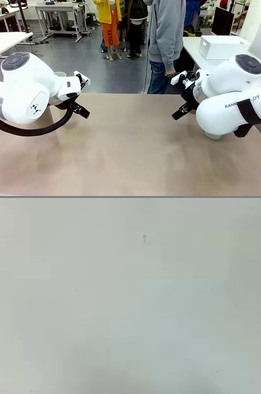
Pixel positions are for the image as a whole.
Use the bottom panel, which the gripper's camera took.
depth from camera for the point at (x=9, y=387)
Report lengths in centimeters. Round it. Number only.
25

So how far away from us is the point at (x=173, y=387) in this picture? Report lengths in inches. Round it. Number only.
10

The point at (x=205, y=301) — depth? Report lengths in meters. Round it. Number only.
0.27

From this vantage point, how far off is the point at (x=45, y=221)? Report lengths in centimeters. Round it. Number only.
28

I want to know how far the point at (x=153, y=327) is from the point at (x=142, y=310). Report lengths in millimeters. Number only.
15

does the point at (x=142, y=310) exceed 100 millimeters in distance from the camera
Yes

